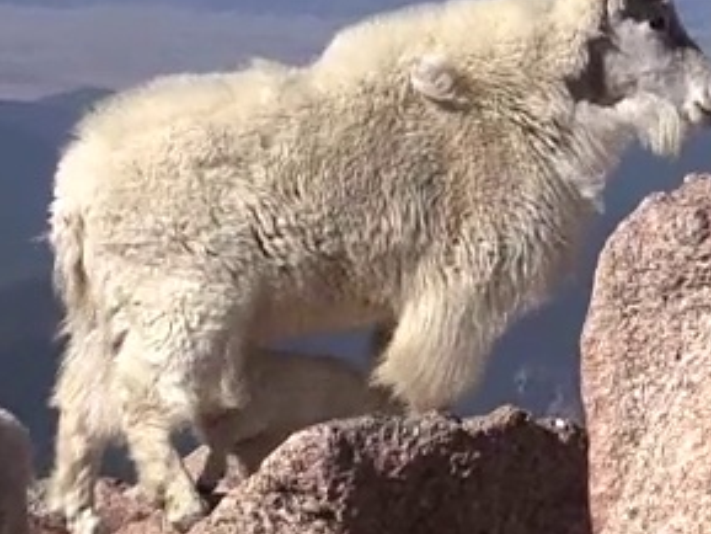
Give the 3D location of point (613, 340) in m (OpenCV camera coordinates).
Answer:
(0.66, 0.19, 7.16)

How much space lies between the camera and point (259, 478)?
7.68 m

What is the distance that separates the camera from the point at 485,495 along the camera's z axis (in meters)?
7.98

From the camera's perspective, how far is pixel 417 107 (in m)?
10.6

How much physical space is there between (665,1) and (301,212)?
2172 millimetres

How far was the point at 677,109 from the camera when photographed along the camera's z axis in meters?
11.8

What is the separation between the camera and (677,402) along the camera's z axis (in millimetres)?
4811

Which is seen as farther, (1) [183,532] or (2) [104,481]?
(2) [104,481]

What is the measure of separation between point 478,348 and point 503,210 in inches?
21.6

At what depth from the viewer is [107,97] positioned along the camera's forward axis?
1054cm

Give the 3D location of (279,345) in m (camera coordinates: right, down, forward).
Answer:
(-0.29, 0.30, 10.57)

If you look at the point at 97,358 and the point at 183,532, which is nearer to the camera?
the point at 183,532

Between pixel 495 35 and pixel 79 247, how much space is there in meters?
1.94

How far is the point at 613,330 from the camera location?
7156 millimetres

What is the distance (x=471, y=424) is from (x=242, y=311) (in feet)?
7.19

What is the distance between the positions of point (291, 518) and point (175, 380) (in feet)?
8.48

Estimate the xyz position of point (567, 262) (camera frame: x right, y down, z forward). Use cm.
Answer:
(84, -2, 1104)

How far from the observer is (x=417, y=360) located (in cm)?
1072

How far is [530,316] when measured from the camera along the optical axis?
11.4m

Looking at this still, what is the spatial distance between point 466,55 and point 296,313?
1.27m
